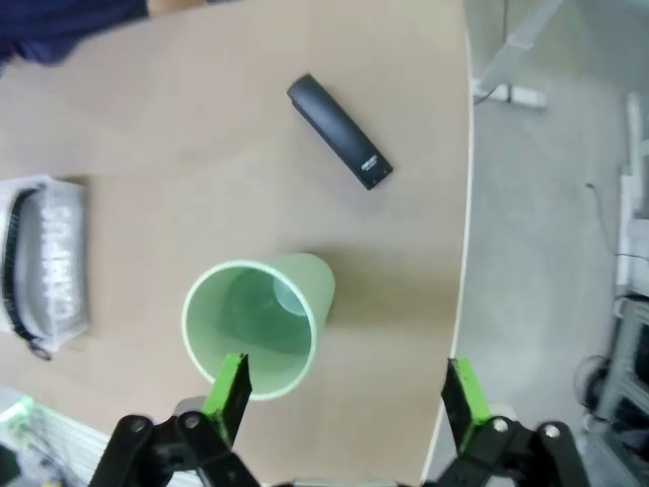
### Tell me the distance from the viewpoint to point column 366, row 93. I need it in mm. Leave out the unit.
334

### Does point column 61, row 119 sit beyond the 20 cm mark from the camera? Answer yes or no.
yes

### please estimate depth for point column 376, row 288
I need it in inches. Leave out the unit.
14

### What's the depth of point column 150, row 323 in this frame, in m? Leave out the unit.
0.44

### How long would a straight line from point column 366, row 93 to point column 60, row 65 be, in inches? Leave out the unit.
20

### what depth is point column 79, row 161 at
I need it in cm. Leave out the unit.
45

